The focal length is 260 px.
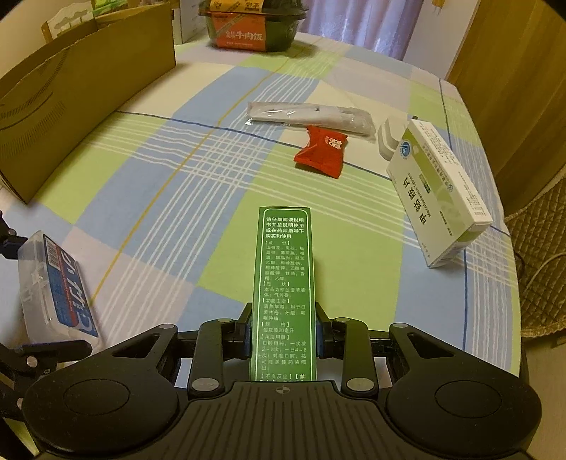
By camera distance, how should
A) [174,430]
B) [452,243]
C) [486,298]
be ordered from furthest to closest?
[486,298], [452,243], [174,430]

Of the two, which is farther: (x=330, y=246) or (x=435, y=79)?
(x=435, y=79)

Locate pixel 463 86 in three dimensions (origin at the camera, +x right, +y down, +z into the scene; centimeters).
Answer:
(45.2, -39.7, 45.4)

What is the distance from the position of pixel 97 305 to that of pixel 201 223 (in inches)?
4.38

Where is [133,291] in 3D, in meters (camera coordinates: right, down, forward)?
(-0.114, 0.035, 0.176)

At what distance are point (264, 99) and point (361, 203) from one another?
199 millimetres

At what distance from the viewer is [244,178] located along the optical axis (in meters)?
0.241

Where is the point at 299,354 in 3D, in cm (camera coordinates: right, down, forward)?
(0.7, 4.5, 10.3)

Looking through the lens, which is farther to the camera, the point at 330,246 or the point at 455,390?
the point at 330,246

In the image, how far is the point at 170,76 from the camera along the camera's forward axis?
0.343 metres

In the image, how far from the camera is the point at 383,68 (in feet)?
1.406

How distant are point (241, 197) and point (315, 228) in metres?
0.070

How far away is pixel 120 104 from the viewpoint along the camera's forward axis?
0.963ft

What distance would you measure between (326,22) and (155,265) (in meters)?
1.536

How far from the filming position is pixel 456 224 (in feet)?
0.554

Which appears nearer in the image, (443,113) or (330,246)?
(330,246)

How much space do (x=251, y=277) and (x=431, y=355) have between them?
0.142m

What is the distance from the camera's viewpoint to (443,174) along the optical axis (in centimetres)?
17.7

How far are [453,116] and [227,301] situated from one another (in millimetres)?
485

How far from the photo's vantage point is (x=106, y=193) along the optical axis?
0.219 metres

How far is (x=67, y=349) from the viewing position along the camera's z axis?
109mm

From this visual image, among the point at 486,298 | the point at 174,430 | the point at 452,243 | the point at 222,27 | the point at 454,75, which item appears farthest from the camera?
the point at 454,75

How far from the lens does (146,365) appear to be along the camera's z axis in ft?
0.191
